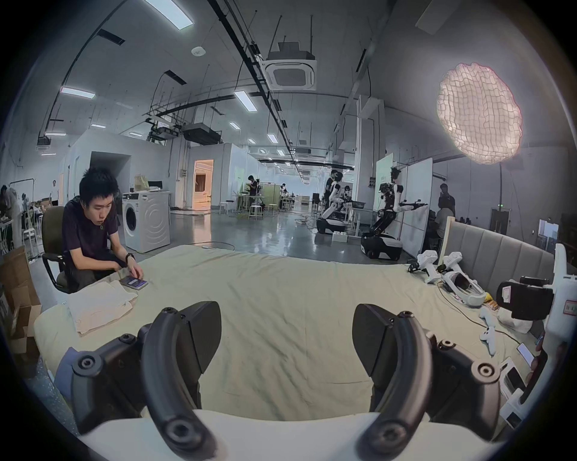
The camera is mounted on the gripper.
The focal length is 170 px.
The camera is separated from the surface at (184, 168) by 6.22 m.
The surface at (296, 256) has a depth from the camera of 2.52 m.
From the lens, the surface at (286, 116) is about 6.19 m away.
